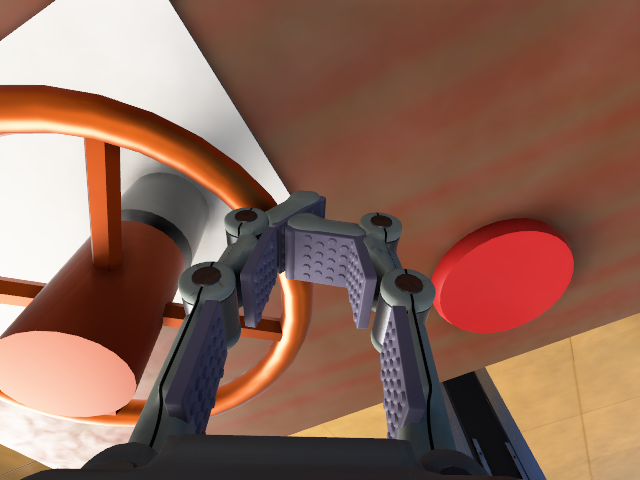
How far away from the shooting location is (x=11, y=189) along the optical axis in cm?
23.4

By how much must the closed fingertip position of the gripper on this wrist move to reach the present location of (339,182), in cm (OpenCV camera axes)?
(2.0, -3.6, 11.0)

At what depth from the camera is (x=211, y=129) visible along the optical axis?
221 millimetres

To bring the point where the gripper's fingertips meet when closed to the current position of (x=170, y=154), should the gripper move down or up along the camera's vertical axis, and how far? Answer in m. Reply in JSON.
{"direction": "up", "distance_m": 0.025}

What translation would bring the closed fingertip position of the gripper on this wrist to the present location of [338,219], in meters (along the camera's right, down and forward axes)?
(0.020, -0.010, 0.127)

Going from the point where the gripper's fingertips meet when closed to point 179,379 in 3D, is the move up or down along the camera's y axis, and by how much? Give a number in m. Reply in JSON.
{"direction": "down", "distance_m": 0.033}

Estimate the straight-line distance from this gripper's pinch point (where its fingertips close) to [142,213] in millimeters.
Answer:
106

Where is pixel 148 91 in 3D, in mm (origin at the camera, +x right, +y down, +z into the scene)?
(-101, -87, 207)

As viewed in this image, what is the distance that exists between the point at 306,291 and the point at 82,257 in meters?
0.102

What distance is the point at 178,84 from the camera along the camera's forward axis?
0.677ft

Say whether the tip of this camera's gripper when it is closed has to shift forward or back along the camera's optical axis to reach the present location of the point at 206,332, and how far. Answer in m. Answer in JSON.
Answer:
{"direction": "back", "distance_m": 0.058}

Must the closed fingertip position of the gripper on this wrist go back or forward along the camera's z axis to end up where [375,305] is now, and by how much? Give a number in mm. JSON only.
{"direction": "back", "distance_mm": 24}

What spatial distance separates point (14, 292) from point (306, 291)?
5.07 inches

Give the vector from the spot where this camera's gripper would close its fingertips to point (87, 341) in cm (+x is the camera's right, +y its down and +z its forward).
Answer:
(-7.7, 4.1, -1.5)

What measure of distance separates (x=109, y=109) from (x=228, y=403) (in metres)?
0.165

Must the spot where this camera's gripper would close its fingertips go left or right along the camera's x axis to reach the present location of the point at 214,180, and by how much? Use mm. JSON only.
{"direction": "left", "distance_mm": 33}

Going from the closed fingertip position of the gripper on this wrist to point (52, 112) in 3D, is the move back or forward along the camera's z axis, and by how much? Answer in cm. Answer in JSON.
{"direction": "back", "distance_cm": 2.6}

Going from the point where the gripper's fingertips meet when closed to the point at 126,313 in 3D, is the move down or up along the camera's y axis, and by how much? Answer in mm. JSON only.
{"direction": "down", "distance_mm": 35}

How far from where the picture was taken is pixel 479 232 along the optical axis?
277 mm

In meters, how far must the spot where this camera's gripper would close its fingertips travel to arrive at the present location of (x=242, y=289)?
0.046
